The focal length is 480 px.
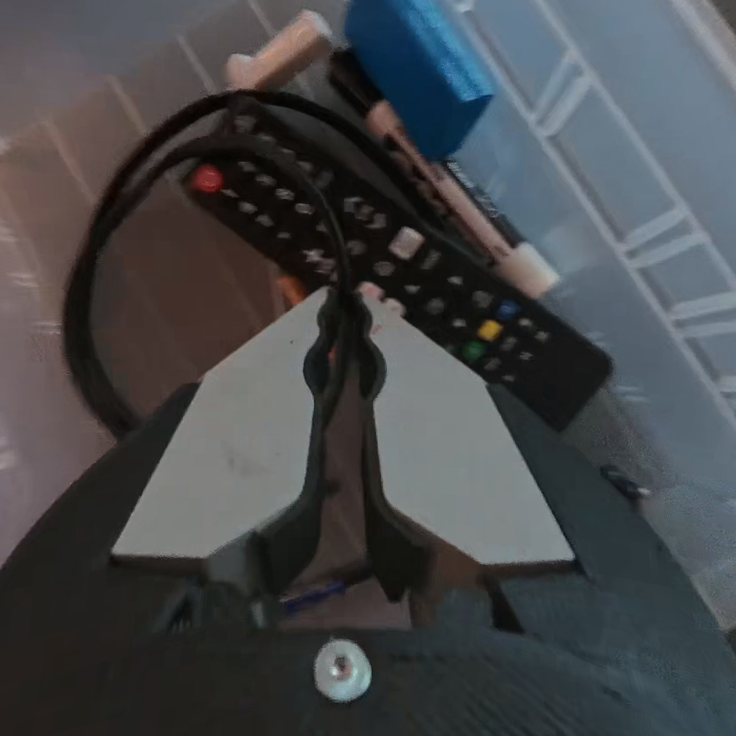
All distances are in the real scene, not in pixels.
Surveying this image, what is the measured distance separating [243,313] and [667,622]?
0.169 m

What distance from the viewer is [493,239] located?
0.170 m

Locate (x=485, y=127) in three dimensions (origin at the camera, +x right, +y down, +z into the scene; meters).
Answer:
(0.041, -0.085, 0.164)

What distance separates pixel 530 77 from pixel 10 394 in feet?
0.629

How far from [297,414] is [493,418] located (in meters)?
0.037

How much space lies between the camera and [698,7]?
8.9 centimetres

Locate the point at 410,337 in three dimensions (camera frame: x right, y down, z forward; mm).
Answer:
(10, -8, 114)

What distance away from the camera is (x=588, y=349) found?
0.552 ft

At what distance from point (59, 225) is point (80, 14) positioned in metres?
0.082

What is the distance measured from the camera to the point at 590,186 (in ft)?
0.451

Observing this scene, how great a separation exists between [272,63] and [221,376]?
134 millimetres

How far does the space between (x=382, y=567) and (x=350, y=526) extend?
0.119 meters

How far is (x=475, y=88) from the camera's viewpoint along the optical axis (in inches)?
5.76

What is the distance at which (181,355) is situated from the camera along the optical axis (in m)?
0.196

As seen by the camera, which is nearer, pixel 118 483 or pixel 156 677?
pixel 156 677

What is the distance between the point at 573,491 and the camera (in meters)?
0.078

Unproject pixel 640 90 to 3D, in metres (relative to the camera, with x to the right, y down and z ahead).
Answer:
(0.062, -0.064, 0.108)

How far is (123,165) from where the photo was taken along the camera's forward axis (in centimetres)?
18.3

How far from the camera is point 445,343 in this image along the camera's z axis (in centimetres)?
10.8
